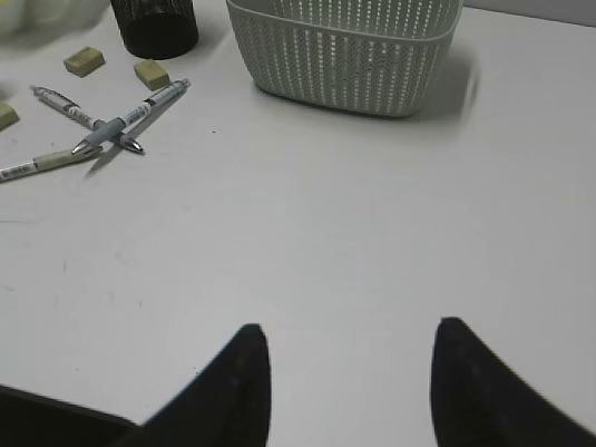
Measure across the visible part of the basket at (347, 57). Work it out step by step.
True size ≈ 18.7 cm
Edge pixels: (243, 59), (443, 59)
Apparent size = 443 - 243 = 200 px
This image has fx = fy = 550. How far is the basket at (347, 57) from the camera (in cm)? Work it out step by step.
Distance = focal length * true size / apparent size = 550 * 18.7 / 200 = 51.4 cm
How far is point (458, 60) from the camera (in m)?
0.597
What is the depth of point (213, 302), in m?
0.395
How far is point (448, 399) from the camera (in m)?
0.105
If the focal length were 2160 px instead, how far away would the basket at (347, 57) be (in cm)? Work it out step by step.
Distance = focal length * true size / apparent size = 2160 * 18.7 / 200 = 202.0 cm
